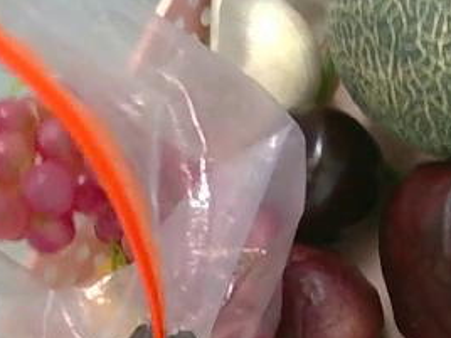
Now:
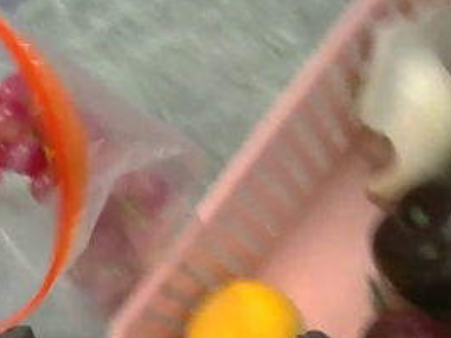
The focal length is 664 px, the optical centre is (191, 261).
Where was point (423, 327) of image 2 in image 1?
[309, 259]
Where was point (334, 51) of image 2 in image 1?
[174, 2]
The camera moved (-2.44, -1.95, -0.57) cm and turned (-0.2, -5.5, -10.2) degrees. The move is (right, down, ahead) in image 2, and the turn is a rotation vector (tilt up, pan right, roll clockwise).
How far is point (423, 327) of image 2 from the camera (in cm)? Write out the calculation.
Match in image 1: (309, 259)
Lens distortion: small
Without the rotation = (309, 259) rotated by (0.2, 5.5, 10.2) degrees = (374, 284)
Parallax in x = 374 − 423 = -49 px
Pixels from centre = 374 − 191 = 183 px
Depth = (focal length × move right − pixels from centre × move ahead) / parallax = (664 × (-2.44) − 183 × (-0.57)) / (-49) = (-1620.16 − (-104.31)) / (-49) = -1515.85 / (-49) = 30.9 cm
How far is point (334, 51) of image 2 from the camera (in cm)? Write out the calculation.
Match in image 1: (174, 2)
Lens distortion: small
Without the rotation = (174, 2) rotated by (0.2, 5.5, 10.2) degrees = (284, 5)
Parallax in x = 284 − 334 = -50 px
Pixels from centre = 284 − 191 = 93 px
Depth = (focal length × move right − pixels from centre × move ahead) / parallax = (664 × (-2.44) − 93 × (-0.57)) / (-50) = (-1620.16 − (-53.01)) / (-50) = -1567.15 / (-50) = 31.3 cm
